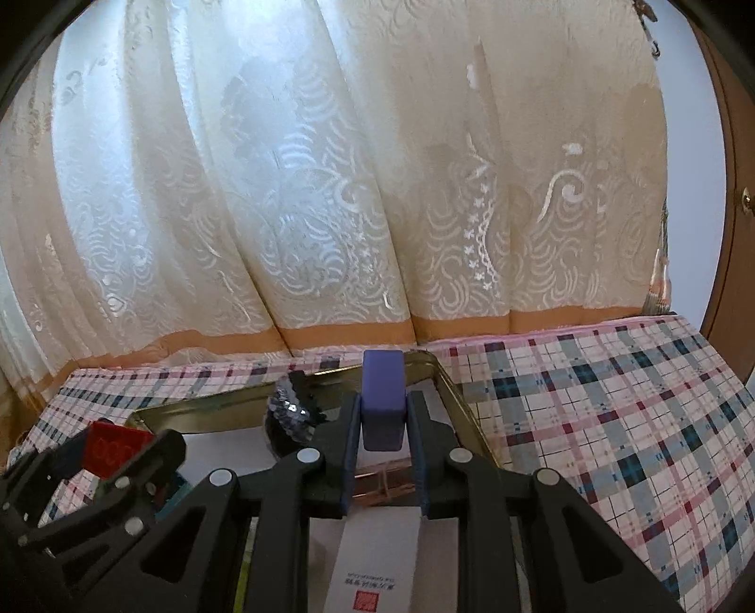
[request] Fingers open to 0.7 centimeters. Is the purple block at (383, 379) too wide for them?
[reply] yes
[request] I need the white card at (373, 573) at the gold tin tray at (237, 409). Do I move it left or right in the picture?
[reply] left
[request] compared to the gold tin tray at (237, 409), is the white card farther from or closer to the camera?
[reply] closer
